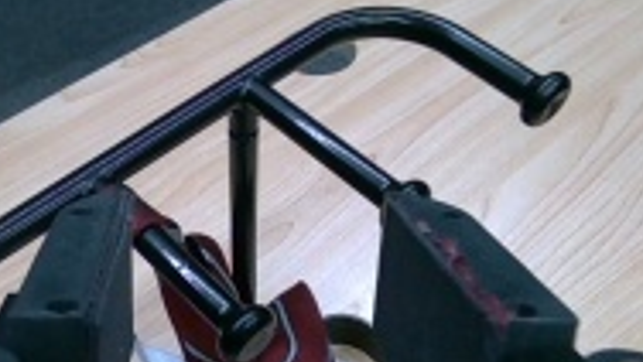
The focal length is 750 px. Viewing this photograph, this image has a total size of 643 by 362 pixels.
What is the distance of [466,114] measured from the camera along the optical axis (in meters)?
0.451

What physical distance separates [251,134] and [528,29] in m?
0.363

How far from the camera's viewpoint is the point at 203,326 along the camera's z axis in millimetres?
182

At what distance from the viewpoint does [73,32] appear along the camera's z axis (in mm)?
1541

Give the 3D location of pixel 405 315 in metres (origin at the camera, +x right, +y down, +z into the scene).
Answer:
(0.010, 0.018, 0.099)

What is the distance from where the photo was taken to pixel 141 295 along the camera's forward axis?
35.6cm

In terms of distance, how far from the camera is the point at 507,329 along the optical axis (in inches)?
2.99

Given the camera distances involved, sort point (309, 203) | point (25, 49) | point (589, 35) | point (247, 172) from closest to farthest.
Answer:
point (247, 172) < point (309, 203) < point (589, 35) < point (25, 49)

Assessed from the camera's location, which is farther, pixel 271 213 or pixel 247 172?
pixel 271 213

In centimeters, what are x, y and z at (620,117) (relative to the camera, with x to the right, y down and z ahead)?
(16.3, -3.5, 45.3)

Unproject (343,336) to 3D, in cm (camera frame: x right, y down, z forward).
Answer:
(0.8, 6.8, 32.9)

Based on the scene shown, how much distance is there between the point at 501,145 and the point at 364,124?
0.246ft

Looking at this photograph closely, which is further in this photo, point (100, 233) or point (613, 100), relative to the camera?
point (613, 100)

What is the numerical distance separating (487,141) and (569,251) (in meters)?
0.080

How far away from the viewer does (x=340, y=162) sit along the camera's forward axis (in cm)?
16.2

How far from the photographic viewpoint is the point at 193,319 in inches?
7.10

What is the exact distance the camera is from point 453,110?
0.453m

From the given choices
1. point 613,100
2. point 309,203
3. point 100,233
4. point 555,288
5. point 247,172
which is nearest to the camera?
point 100,233

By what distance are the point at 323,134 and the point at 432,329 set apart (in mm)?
80

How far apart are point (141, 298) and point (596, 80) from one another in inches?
11.75

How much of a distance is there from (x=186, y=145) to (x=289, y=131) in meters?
0.268

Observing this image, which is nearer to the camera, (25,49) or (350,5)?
(350,5)

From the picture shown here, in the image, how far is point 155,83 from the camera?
462mm
